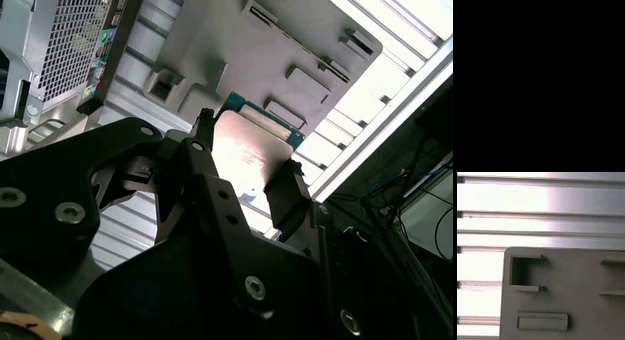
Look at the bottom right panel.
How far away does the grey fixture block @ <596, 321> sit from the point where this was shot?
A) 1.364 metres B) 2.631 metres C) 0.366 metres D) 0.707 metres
C)
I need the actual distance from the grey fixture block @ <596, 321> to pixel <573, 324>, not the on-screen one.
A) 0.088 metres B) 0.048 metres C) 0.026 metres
C)
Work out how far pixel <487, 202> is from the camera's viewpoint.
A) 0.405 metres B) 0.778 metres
A)
